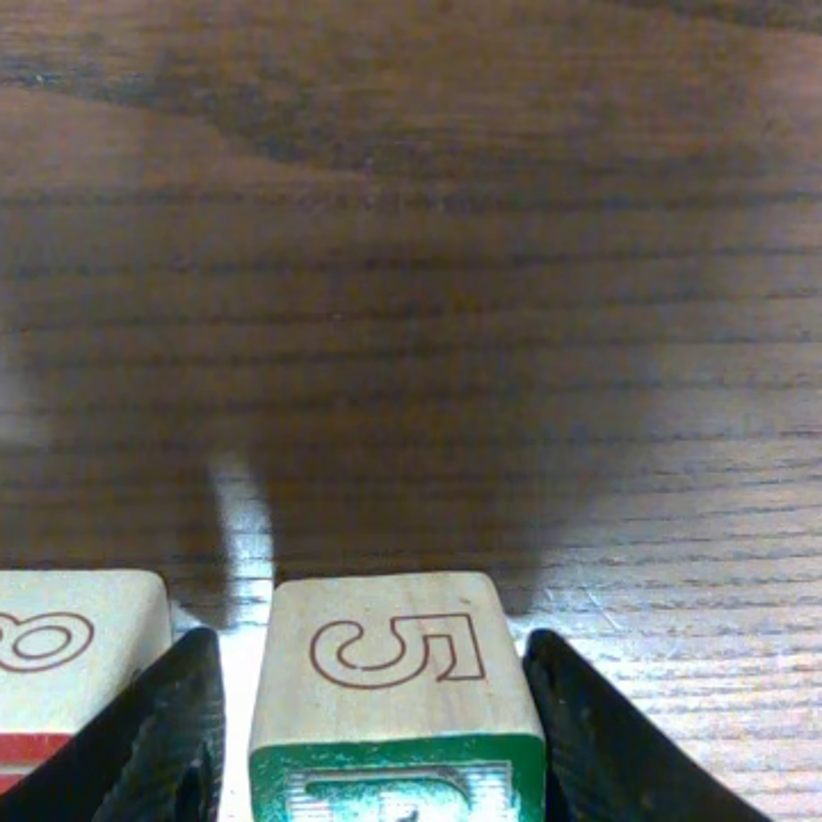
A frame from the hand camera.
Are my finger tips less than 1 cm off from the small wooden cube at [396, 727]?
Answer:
no
